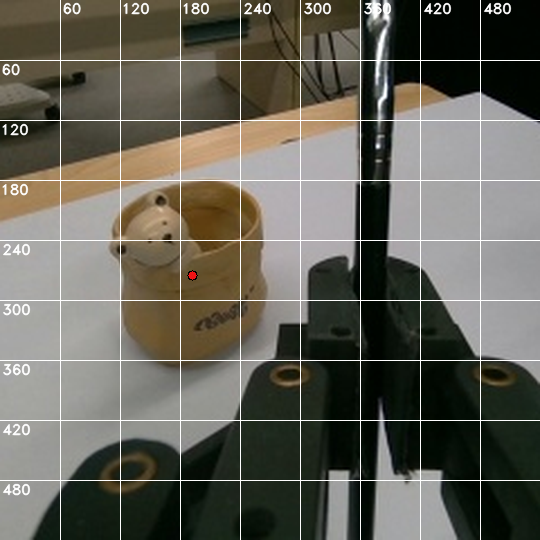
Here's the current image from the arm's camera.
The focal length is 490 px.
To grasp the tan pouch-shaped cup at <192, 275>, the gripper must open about 7.1 cm.
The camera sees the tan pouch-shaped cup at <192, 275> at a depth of 23.8 cm.
